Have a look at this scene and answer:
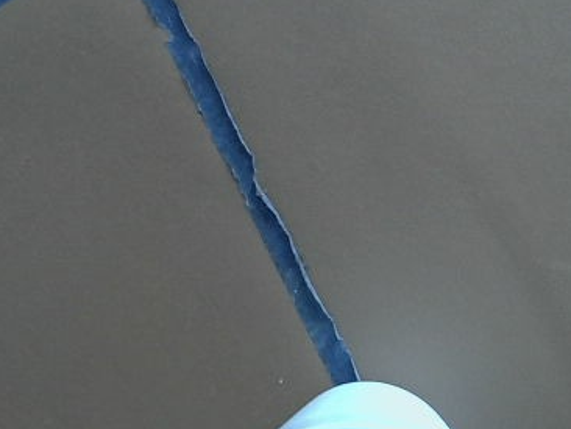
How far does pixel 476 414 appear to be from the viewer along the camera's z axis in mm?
236

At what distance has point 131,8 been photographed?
0.25 metres

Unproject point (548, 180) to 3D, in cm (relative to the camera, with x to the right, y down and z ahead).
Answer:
(8.2, -1.1, 23.3)

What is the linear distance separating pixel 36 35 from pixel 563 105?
7.01 inches

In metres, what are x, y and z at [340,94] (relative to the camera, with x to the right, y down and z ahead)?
(0.018, -0.039, 0.241)

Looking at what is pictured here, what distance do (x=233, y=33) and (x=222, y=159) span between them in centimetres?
4.2

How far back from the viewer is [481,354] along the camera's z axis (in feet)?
0.77

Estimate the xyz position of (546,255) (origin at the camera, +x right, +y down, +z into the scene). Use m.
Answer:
(0.083, 0.013, 0.233)

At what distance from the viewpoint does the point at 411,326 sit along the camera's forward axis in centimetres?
23.9

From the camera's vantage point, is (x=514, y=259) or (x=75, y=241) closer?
(x=514, y=259)

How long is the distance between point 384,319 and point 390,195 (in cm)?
4.1

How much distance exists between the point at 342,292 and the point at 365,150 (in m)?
0.05

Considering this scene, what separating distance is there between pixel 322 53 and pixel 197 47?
0.04m

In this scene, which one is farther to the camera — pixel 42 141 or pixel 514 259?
pixel 42 141

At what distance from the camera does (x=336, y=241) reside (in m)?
0.24

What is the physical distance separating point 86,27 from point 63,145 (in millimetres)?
42

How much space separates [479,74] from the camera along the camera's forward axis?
9.27 inches

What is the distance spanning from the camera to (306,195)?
0.24 meters

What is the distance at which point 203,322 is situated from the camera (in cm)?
24.9

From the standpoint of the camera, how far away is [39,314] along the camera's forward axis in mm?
257
